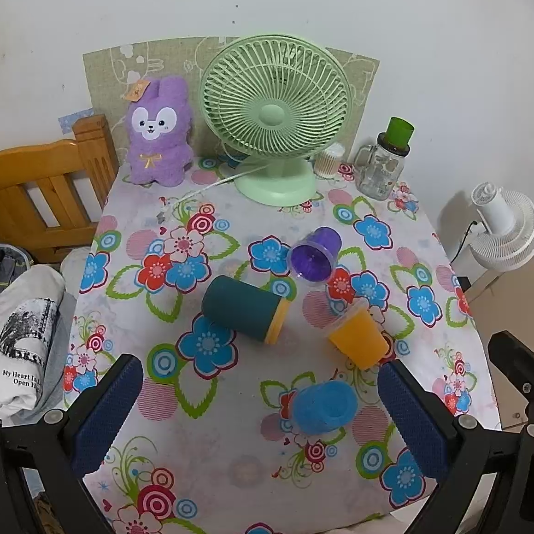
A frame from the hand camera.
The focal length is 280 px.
(1) Should a rope on the purple plush rabbit be pulled leftwards to centre it in the frame?
Solution: No.
(2) If air were blown at the purple plush rabbit from the photo's middle outward, which way would the purple plush rabbit be pushed, left or right?
Solution: Left.
(3) Someone meant to say 'the right one' of the green fan and the orange cup @ 357,335, as the camera sees them, but said 'the left one' by mistake. Which did they intend, the green fan or the orange cup @ 357,335?
Solution: The orange cup.
(4) In the camera image, the green fan is present on which side of the orange cup @ 357,335: right or left?
Solution: Left.
(5) If depth is the z coordinate along the optical axis, pointing away from the lens, is the depth of the purple plush rabbit higher than that of the blue cup @ 324,405?
Solution: Yes.
